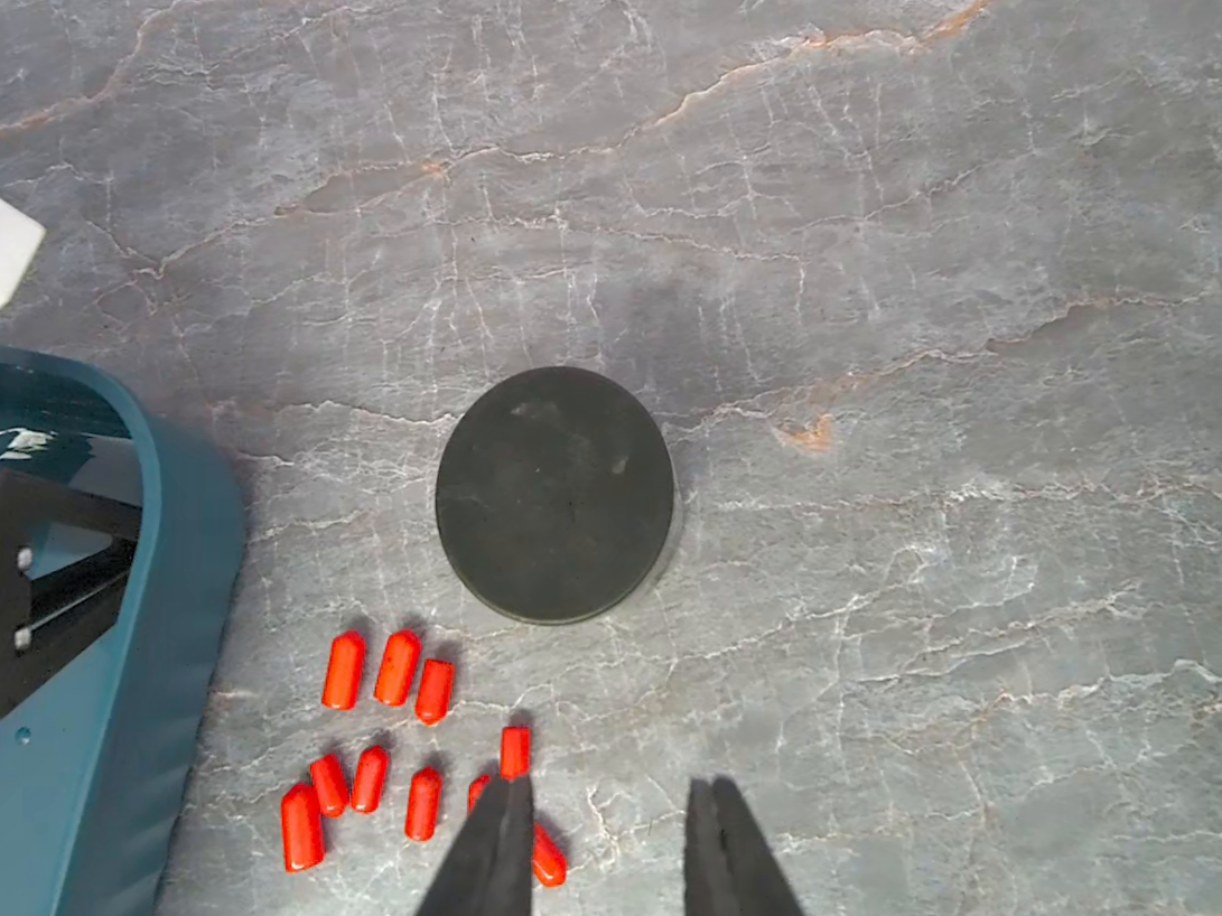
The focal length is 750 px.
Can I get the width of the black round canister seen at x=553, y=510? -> 6.9 cm
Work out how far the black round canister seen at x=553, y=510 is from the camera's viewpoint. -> 21.1 cm
